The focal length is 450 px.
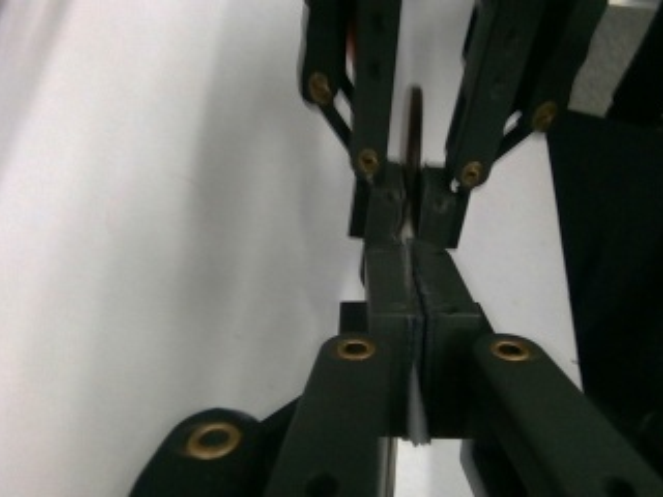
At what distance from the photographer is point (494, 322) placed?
6.91 inches

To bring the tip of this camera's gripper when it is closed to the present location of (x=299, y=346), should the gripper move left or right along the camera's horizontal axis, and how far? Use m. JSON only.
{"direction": "left", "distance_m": 0.030}

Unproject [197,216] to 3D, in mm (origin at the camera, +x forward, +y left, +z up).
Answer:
(192, 55, 13)

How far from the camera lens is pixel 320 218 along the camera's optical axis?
19.1cm

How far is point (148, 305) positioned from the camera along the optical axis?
179 mm

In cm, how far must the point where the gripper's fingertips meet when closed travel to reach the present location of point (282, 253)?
8.3

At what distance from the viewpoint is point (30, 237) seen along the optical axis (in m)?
0.189

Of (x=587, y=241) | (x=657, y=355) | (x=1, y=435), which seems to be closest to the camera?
(x=1, y=435)

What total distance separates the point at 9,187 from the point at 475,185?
0.189 meters

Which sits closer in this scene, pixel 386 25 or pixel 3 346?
pixel 386 25

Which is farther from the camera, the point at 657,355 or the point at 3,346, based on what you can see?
the point at 657,355

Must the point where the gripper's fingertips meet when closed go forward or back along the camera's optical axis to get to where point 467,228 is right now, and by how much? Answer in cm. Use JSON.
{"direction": "forward", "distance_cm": 7.6}

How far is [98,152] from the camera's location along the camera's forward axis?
0.202 m

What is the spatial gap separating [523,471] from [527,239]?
0.149 meters

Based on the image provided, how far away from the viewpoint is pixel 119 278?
18.3 cm

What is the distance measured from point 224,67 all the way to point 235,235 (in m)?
0.086

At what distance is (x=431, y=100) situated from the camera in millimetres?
211

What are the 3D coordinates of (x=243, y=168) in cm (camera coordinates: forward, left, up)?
(19.9, 3.8, 3.5)

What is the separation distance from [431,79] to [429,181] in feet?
0.410

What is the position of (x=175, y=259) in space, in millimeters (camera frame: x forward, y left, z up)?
(185, 62, -5)

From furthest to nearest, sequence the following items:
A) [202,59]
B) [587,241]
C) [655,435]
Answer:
1. [587,241]
2. [202,59]
3. [655,435]

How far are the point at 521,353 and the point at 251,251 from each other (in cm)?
13.3

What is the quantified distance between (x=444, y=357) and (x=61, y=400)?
0.151m

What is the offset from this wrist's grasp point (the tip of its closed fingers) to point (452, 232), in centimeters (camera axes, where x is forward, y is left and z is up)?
(1.0, -1.6, 1.2)

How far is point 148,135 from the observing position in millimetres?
205

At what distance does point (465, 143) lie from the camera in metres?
0.114
